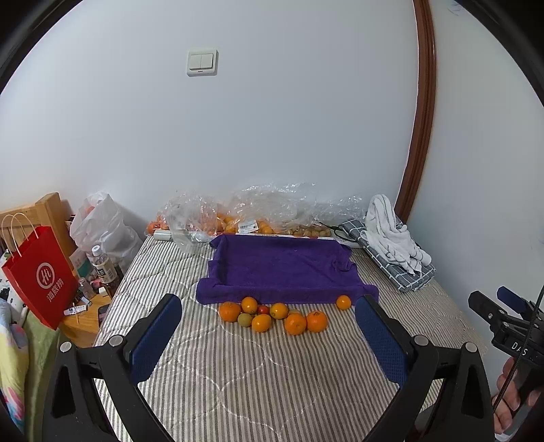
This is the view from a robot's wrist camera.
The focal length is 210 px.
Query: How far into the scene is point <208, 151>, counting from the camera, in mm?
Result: 586 mm
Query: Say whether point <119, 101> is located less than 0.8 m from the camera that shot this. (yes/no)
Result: yes
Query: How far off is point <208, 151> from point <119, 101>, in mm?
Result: 369 mm
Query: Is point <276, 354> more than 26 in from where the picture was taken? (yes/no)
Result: no
